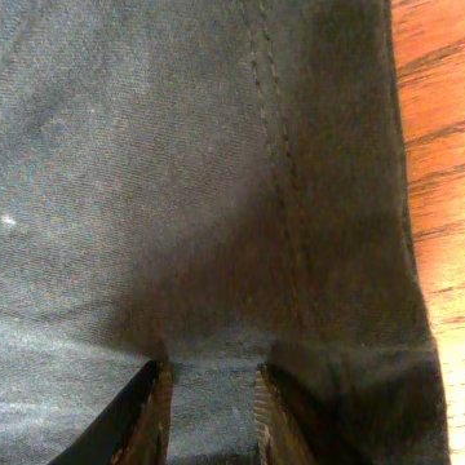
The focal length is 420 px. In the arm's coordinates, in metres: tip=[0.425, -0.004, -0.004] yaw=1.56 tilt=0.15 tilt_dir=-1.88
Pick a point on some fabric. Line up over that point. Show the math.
Fabric: pixel (105, 169)
Spot straight below the gripper: (213, 374)
Gap right in the picture ≈ -0.023 m
Gap up in the picture ≈ 0.048 m
Picture right, in the arm's axes = (cos(yaw), sin(yaw)) = (cos(1.56), sin(1.56)) = (0.011, 1.000)
Picture up, in the arm's axes = (-sin(yaw), cos(yaw)) = (-1.000, 0.011)
Move = gap right * picture right + gap up * picture up = -0.023 * (0.011, 1.000) + 0.048 * (-1.000, 0.011) = (-0.048, -0.022) m
New position = tip + move = (0.425, -0.004) + (-0.048, -0.022) = (0.377, -0.026) m
Length of the move = sqrt((-0.048)^2 + (-0.022)^2) = 0.053 m
Lined up before moving (within 0.02 m)? 0.053 >= 0.02, so no
